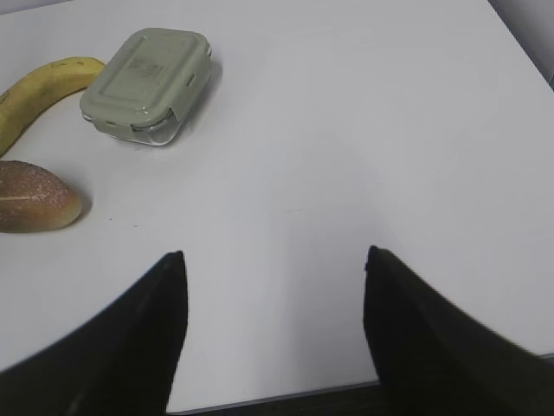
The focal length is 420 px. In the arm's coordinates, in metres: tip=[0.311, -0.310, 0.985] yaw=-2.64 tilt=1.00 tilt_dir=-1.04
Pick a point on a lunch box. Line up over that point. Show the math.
Lunch box: pixel (149, 82)
Where the gripper would land: (285, 395)
Gap right in the image ≈ -0.128 m
Gap up in the image ≈ 0.284 m
Image right, in the arm's axes = (cos(yaw), sin(yaw)) = (cos(-2.64), sin(-2.64)) = (-0.877, -0.481)
Image up, in the arm's axes = (-sin(yaw), cos(yaw)) = (0.481, -0.877)
Move = gap right · image right + gap up · image up = -0.128 · (-0.877, -0.481) + 0.284 · (0.481, -0.877) = (0.249, -0.188) m
New position = tip + move = (0.311, -0.310) + (0.249, -0.188) = (0.560, -0.498) m
Distance to move = √(0.249² + (-0.188)²) = 0.312 m
Already lined up (within 0.02 m)? 0.312 ≥ 0.02, so no
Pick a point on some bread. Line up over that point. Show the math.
Bread: pixel (34, 198)
Where the gripper would land: (285, 395)
Gap right in the image ≈ -0.219 m
Gap up in the image ≈ 0.161 m
Image right, in the arm's axes = (cos(yaw), sin(yaw)) = (cos(-2.64), sin(-2.64)) = (-0.877, -0.481)
Image up, in the arm's axes = (-sin(yaw), cos(yaw)) = (0.481, -0.877)
Move = gap right · image right + gap up · image up = -0.219 · (-0.877, -0.481) + 0.161 · (0.481, -0.877) = (0.270, -0.036) m
New position = tip + move = (0.311, -0.310) + (0.270, -0.036) = (0.581, -0.346) m
Distance to move = √(0.270² + (-0.036)²) = 0.272 m
Already lined up (within 0.02 m)? 0.272 ≥ 0.02, so no
